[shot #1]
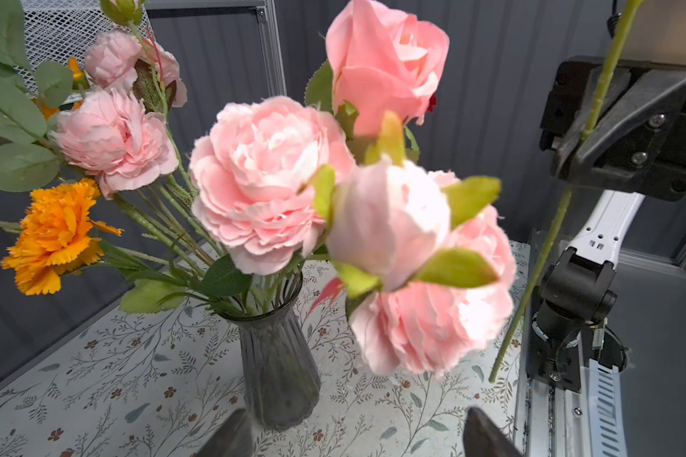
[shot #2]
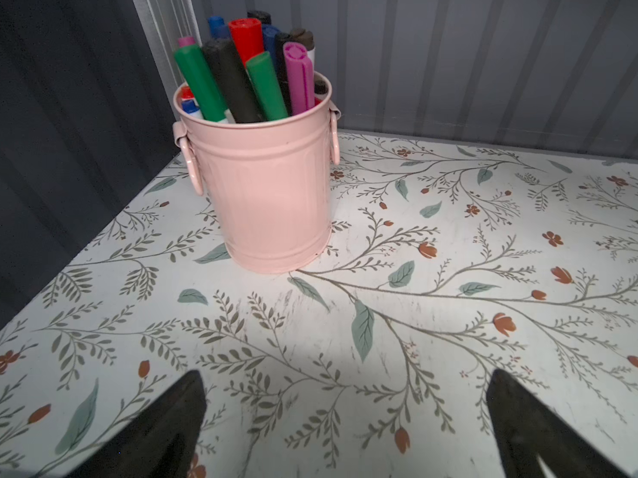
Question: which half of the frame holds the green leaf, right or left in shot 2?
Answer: Left.

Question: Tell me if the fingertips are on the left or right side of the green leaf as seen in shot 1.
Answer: Right.

